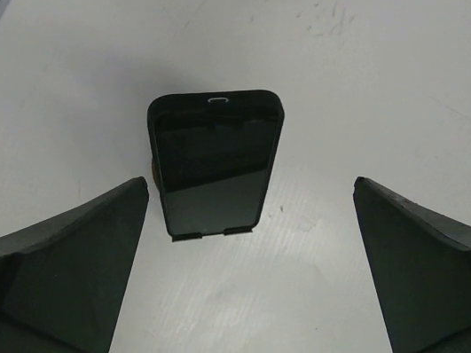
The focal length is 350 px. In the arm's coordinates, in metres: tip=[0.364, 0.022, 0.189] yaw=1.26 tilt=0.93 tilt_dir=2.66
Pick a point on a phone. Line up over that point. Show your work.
Phone: at (213, 140)
Spot straight below the gripper: (224, 175)
Error right in the picture: about -0.010 m
Error up in the picture: about 0.021 m
Picture right, in the arm's axes = (cos(yaw), sin(yaw)) = (cos(1.26), sin(1.26)) = (0.306, 0.952)
Picture up, in the arm's axes = (-sin(yaw), cos(yaw)) = (-0.952, 0.306)
Move = error right * picture right + error up * picture up = -0.010 * (0.306, 0.952) + 0.021 * (-0.952, 0.306) = (-0.023, -0.003) m
New position = tip + move = (0.364, 0.022) + (-0.023, -0.003) = (0.341, 0.019) m
Length of the move = sqrt((-0.023)^2 + (-0.003)^2) = 0.023 m
Lined up already (within 0.02 m)? 0.023 >= 0.02, so no
